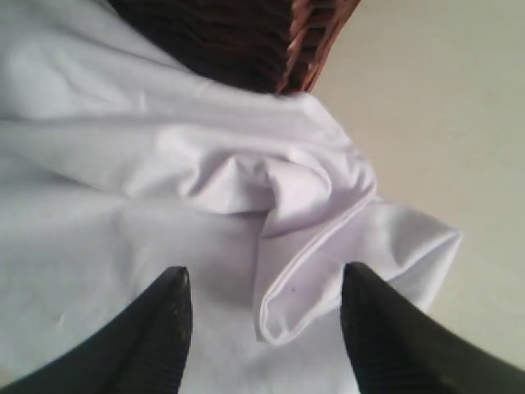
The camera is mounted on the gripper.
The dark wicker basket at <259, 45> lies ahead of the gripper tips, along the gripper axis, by 83 mm.
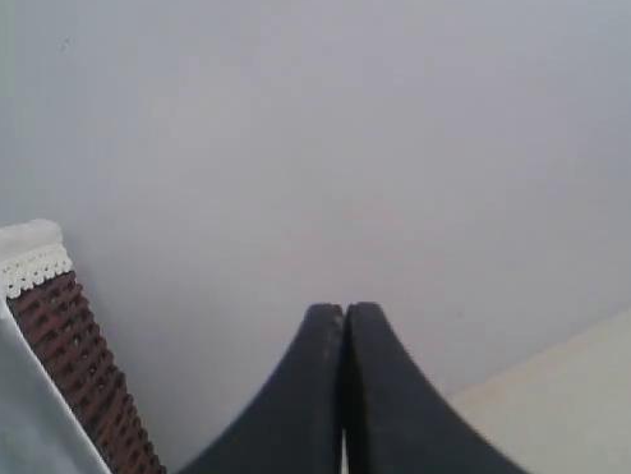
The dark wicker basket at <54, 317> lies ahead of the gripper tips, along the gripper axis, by 315 mm.
